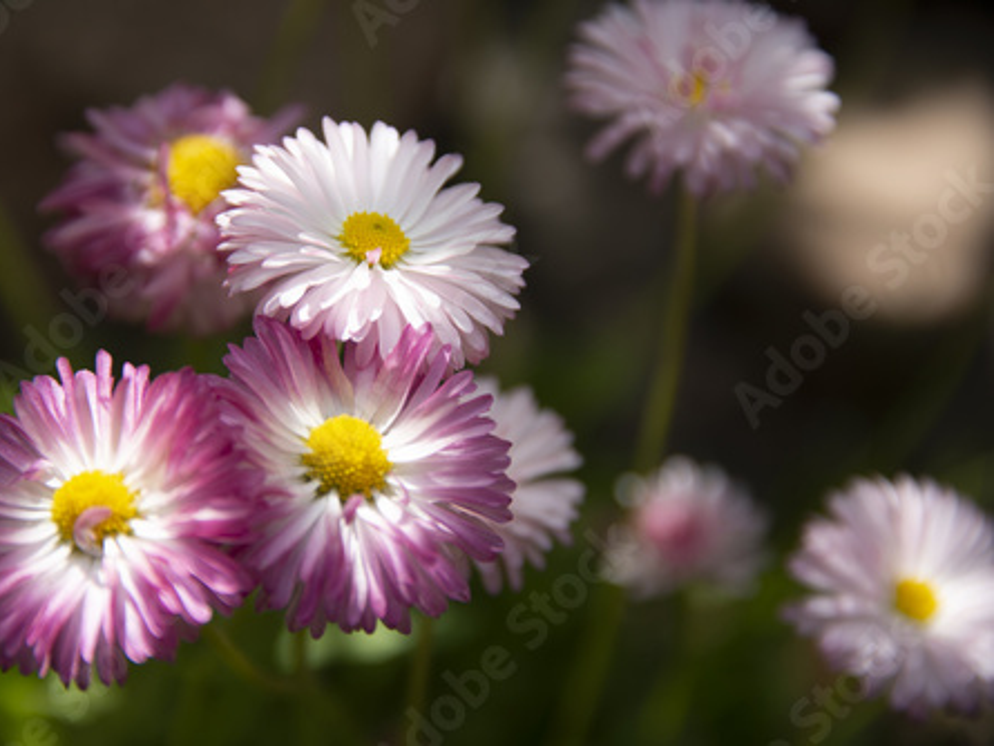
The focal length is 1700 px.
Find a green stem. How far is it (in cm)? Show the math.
Location: (671, 342)
Edge pixels: (648, 470), (693, 197)
Size in the image = √((693 - 648)² + (470 - 197)²) = 277 px
Physical size ≈ 4.4 cm
Distance = focal length · physical size / size in the image = 1700 · 4.4 / 277 = 27.0 cm
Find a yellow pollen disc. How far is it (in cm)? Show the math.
Location: (347, 456)
Edge pixels: (311, 432), (383, 483)
Size in the image = √((383 - 311)² + (483 - 432)²) = 88 px
Physical size ≈ 1.1 cm
Distance = focal length · physical size / size in the image = 1700 · 1.1 / 88 = 21.3 cm
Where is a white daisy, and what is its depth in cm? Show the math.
Location: (371, 242)
Edge pixels: (226, 193), (517, 291)
Size in the image = √((517 - 226)² + (291 - 193)²) = 307 px
Physical size ≈ 3.9 cm
Distance = focal length · physical size / size in the image = 1700 · 3.9 / 307 = 21.6 cm
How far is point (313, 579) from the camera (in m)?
0.194
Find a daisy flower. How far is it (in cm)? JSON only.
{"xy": [94, 523], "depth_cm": 20.1}
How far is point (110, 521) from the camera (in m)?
0.204
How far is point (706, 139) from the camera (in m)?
0.251
